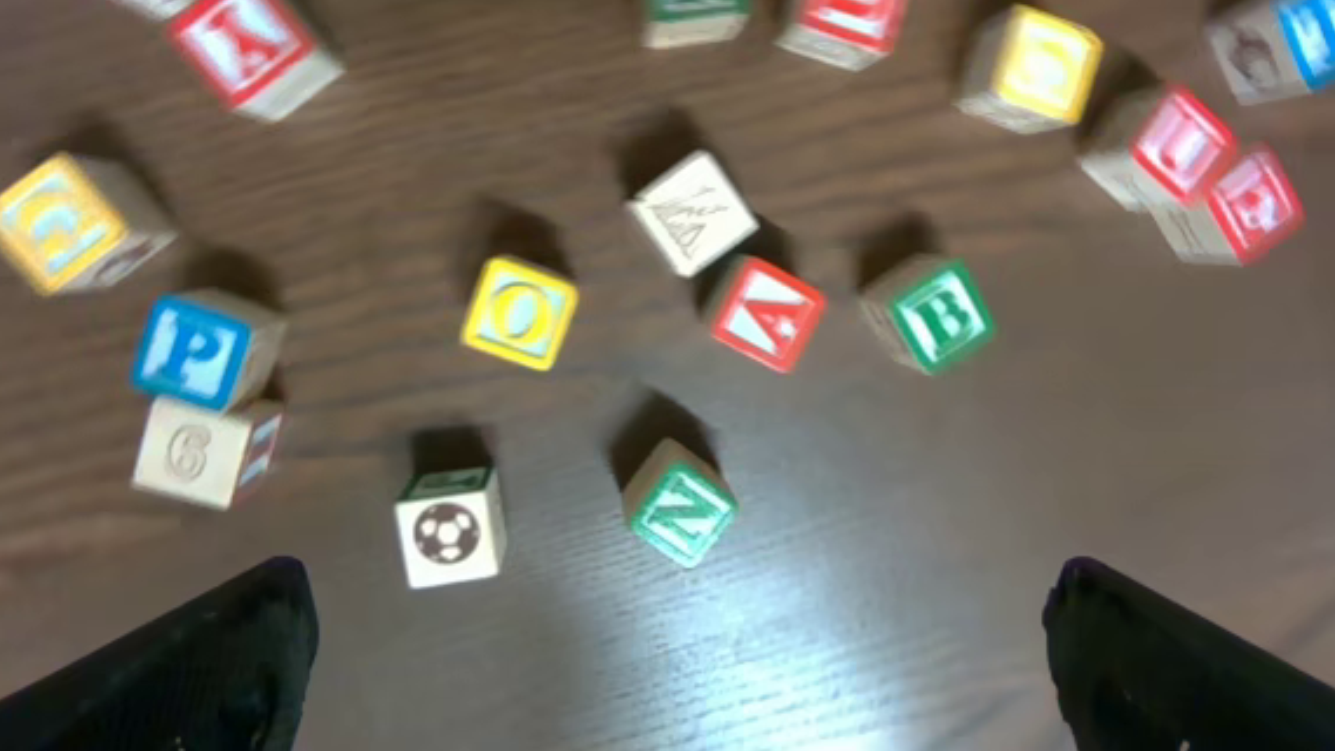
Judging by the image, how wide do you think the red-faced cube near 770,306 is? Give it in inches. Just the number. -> 1.4
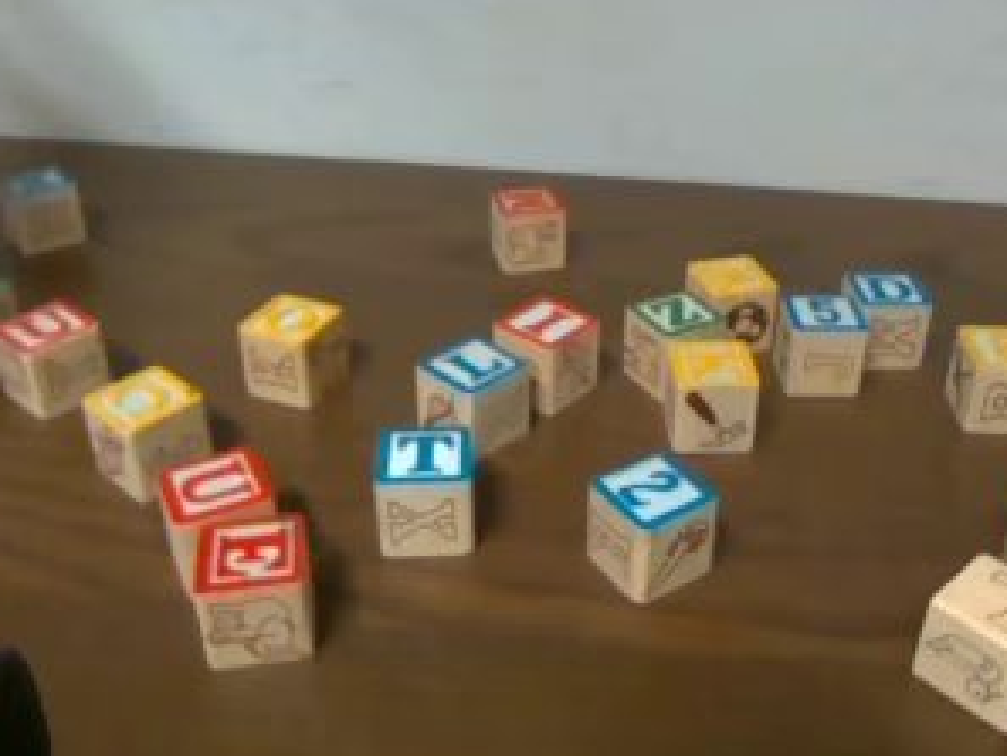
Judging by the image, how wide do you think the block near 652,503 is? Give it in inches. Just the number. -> 1.8
